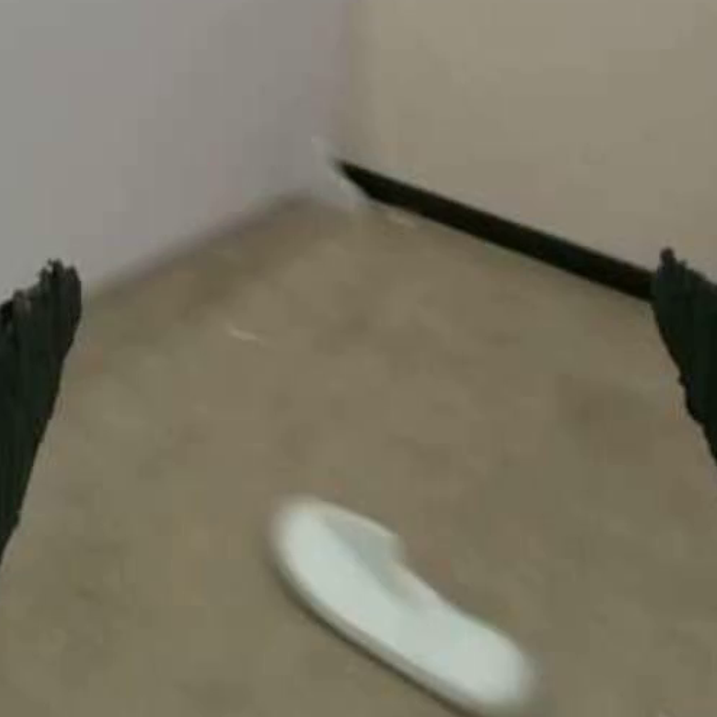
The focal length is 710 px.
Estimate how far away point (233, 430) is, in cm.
85.7
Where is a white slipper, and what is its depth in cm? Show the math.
Position in the image: (399, 611)
Endpoints: (368, 653), (423, 581)
Size in pixels = √((423 − 368)² + (653 − 581)²) = 91 px
Real size ≈ 8.6 cm
Distance = focal length × real size / size in pixels = 710 × 8.6 / 91 = 67.1 cm
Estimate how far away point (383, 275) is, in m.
1.30
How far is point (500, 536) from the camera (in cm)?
77.7
